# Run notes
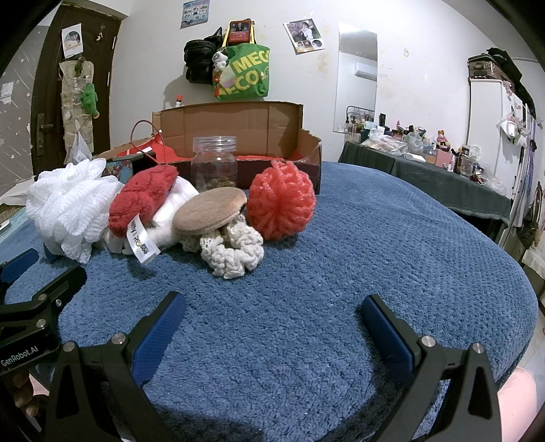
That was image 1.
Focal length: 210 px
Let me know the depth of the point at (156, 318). 73 mm.
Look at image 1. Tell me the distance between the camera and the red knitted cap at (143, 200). 122 mm.
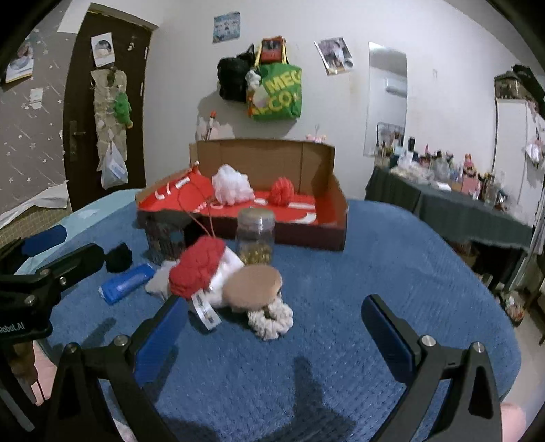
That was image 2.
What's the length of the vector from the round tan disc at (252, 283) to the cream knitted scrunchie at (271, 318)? 35 mm.
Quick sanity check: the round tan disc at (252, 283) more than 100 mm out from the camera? Yes.
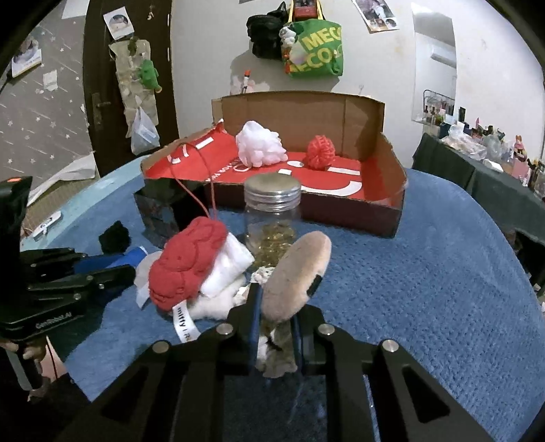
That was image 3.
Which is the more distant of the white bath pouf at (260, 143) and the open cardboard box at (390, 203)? The white bath pouf.
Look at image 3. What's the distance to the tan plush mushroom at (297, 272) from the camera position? 90 mm.
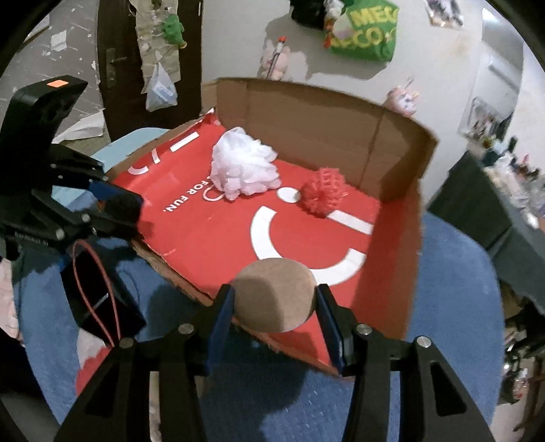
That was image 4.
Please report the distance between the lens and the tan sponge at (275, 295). 112 mm.
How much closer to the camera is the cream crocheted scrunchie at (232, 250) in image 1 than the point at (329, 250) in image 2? 175 mm.
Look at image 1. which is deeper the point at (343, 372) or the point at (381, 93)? The point at (381, 93).
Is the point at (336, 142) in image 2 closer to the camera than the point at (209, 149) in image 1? No.
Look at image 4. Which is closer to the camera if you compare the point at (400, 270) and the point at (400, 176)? The point at (400, 270).
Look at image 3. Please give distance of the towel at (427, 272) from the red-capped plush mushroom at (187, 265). 208 mm.
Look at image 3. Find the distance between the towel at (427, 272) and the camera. 160 mm.
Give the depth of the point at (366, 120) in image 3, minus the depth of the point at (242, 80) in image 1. -667 mm.
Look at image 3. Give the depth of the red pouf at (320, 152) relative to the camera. 336 mm.
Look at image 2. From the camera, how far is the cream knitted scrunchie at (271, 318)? 166 mm.
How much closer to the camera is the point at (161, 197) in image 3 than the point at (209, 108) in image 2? 1148 mm.
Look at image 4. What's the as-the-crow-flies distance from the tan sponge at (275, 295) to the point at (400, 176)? 249 mm.
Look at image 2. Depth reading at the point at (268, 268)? 193 mm.
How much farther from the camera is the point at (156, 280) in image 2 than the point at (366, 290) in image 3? 44 mm.
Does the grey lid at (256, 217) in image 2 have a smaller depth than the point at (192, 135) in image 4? Yes.
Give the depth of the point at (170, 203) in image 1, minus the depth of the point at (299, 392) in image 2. 39 mm.
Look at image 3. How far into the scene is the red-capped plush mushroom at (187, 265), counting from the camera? 120 mm.
